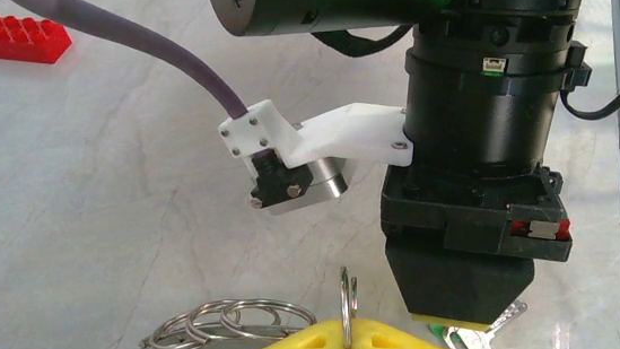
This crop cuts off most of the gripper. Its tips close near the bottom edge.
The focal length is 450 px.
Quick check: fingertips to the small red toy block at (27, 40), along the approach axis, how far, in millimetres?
about 305 millimetres
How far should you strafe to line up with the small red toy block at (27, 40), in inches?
left: 10.3 inches
